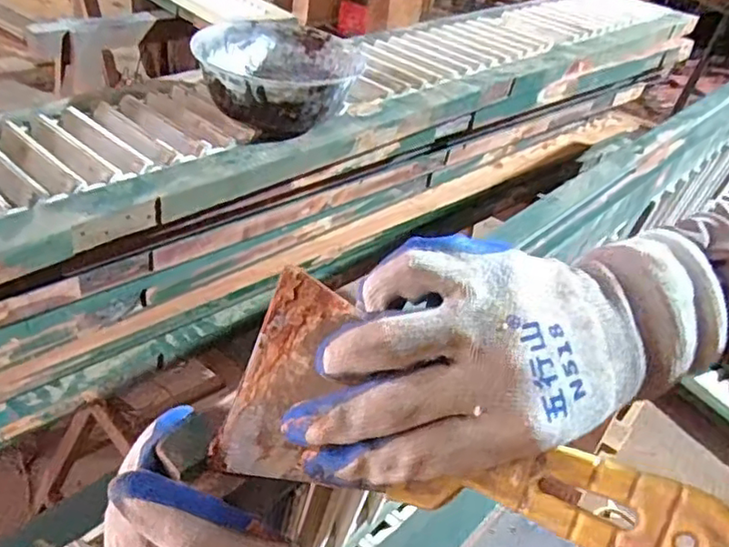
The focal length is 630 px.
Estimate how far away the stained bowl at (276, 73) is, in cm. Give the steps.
Edges: (194, 58), (364, 59)
Physical size: about 21.9 cm
Size in pixels = sqrt((364 - 194)^2 + (59 - 58)^2) = 170 px
Distance = focal length * physical size / size in pixels = 630 * 21.9 / 170 = 81.2 cm
